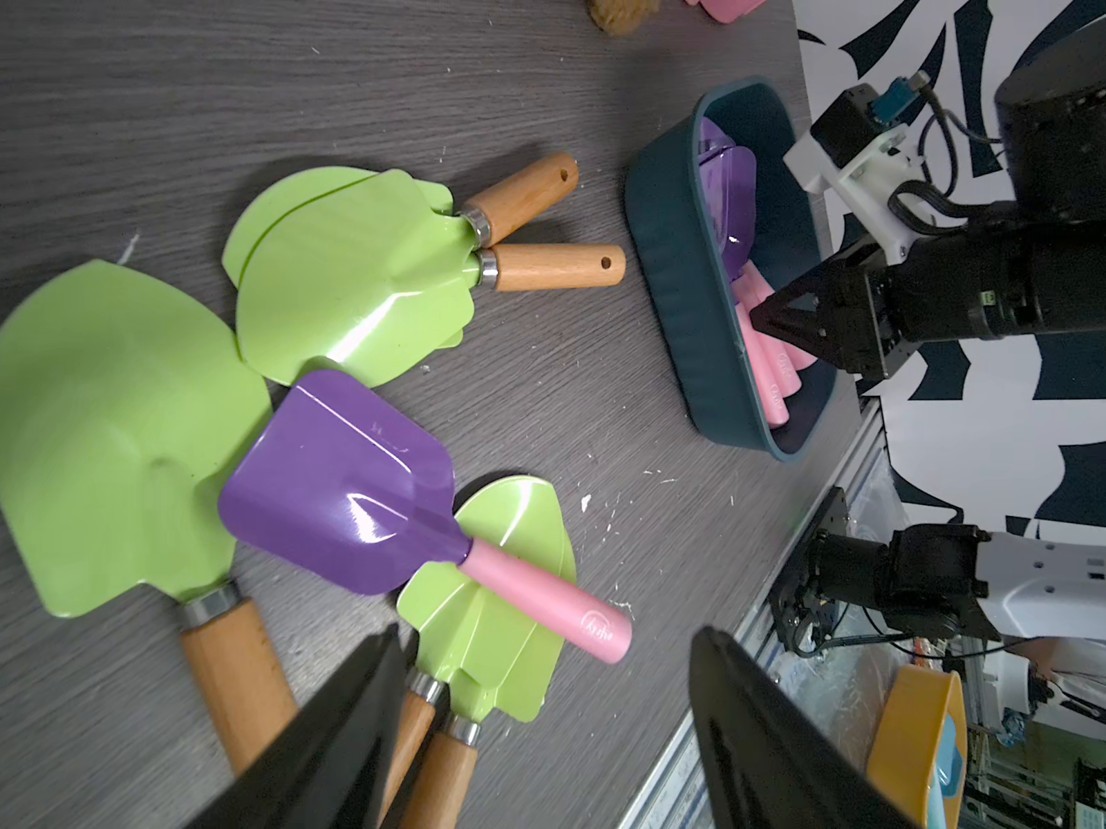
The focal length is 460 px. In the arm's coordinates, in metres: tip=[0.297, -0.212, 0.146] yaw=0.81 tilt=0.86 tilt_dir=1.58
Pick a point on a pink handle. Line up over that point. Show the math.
Pink handle: at (556, 602)
Where the gripper would land: (346, 553)
Gap right in the picture ≈ 0.093 m
Gap up in the picture ≈ -0.031 m
Picture right, in the arm's axes = (cos(yaw), sin(yaw)) = (cos(0.81), sin(0.81)) = (0.689, 0.724)
Picture up, in the arm's axes = (-sin(yaw), cos(yaw)) = (-0.724, 0.689)
Move = gap right × picture right + gap up × picture up = 0.093 × (0.689, 0.724) + (-0.031) × (-0.724, 0.689) = (0.087, 0.046) m
New position = tip + move = (0.297, -0.212) + (0.087, 0.046) = (0.384, -0.166) m
Distance to move = √(0.087² + 0.046²) = 0.098 m
Lined up before moving (within 0.02 m)? 0.098 ≥ 0.02, so no
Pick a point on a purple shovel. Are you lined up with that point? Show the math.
Purple shovel: at (339, 488)
Where the gripper would land: (346, 553)
Gap right in the picture ≈ -0.004 m
Gap up in the picture ≈ 0.025 m
Picture right, in the arm's axes = (cos(yaw), sin(yaw)) = (cos(0.81), sin(0.81)) = (0.689, 0.724)
Picture up, in the arm's axes = (-sin(yaw), cos(yaw)) = (-0.724, 0.689)
Move = gap right × picture right + gap up × picture up = -0.004 × (0.689, 0.724) + 0.025 × (-0.724, 0.689) = (-0.021, 0.014) m
New position = tip + move = (0.297, -0.212) + (-0.021, 0.014) = (0.276, -0.198) m
Distance to move = √((-0.021)² + 0.014²) = 0.025 m
Lined up (within 0.02 m)? 0.025 ≥ 0.02, so no
